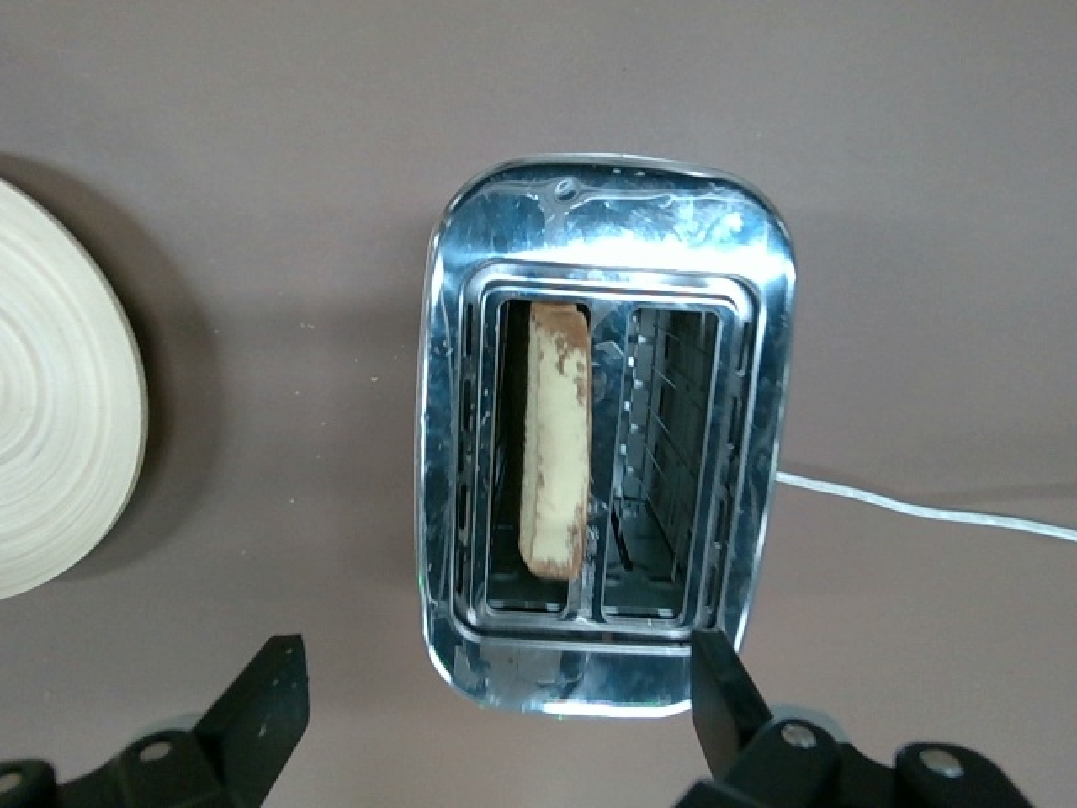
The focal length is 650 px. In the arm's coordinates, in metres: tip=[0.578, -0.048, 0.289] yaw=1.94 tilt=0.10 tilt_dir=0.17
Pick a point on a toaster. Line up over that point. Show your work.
Toaster: at (667, 253)
Going straight down, the gripper lands at: (515, 522)
Error right in the picture ≈ 0.059 m
Error up in the picture ≈ 0.097 m
Picture right, in the arm's axes = (cos(yaw), sin(yaw)) = (cos(1.94), sin(1.94)) = (-0.361, 0.933)
Picture up, in the arm's axes = (-sin(yaw), cos(yaw)) = (-0.933, -0.361)
Move = error right × picture right + error up × picture up = 0.059 × (-0.361, 0.933) + 0.097 × (-0.933, -0.361) = (-0.112, 0.020) m
Target = tip + move = (0.578, -0.048) + (-0.112, 0.020) = (0.466, -0.028) m
Length of the move = √((-0.112)² + 0.020²) = 0.114 m
Lined up to begin with (within 0.02 m)? 0.114 ≥ 0.02, so no
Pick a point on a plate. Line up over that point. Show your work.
Plate: at (73, 379)
Going straight down, the gripper lands at: (515, 522)
Error right in the picture ≈ -0.300 m
Error up in the picture ≈ 0.026 m
Picture right, in the arm's axes = (cos(yaw), sin(yaw)) = (cos(1.94), sin(1.94)) = (-0.361, 0.933)
Picture up, in the arm's axes = (-sin(yaw), cos(yaw)) = (-0.933, -0.361)
Move = error right × picture right + error up × picture up = -0.300 × (-0.361, 0.933) + 0.026 × (-0.933, -0.361) = (0.084, -0.289) m
Target = tip + move = (0.578, -0.048) + (0.084, -0.289) = (0.662, -0.337) m
Length of the move = √(0.084² + (-0.289)²) = 0.301 m
Lined up to begin with (within 0.02 m)? 0.301 ≥ 0.02, so no
